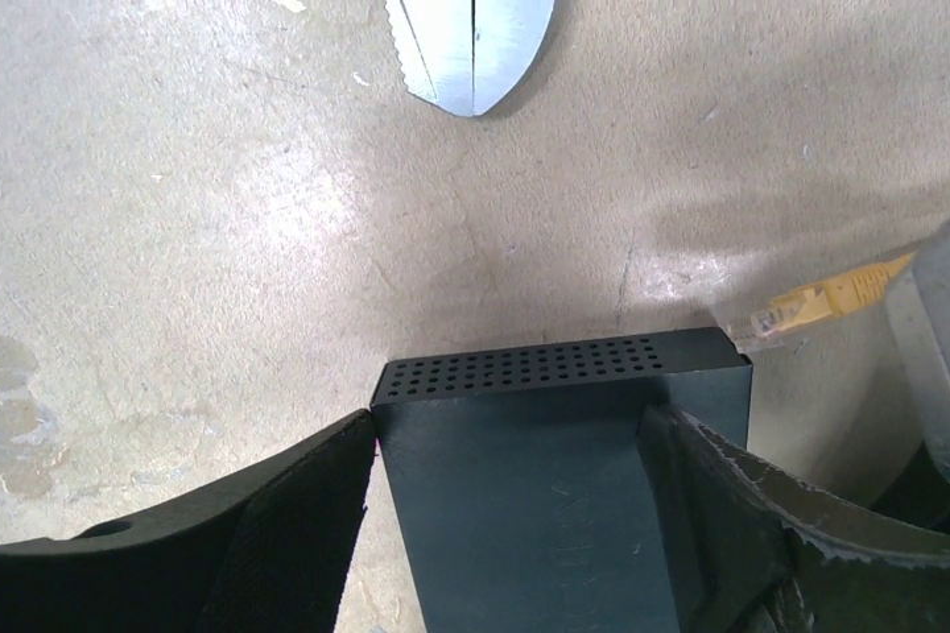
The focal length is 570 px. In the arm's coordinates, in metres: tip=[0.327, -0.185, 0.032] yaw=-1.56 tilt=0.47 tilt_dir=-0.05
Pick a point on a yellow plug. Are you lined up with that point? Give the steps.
Yellow plug: at (826, 300)
Spot straight below the gripper: (519, 414)
Error right in the image: about 0.091 m
Error up in the image: about 0.021 m
Image right, in the arm's axes = (cos(yaw), sin(yaw)) = (cos(-1.56), sin(-1.56)) = (0.011, -1.000)
Image up, in the arm's axes = (-sin(yaw), cos(yaw)) = (1.000, 0.011)
Move = error right * image right + error up * image up = 0.091 * (0.011, -1.000) + 0.021 * (1.000, 0.011) = (0.022, -0.091) m
New position = tip + move = (0.327, -0.185) + (0.022, -0.091) = (0.349, -0.276) m
Distance to move = sqrt(0.022^2 + (-0.091)^2) = 0.094 m
Lined up (within 0.02 m)? 0.094 >= 0.02, so no
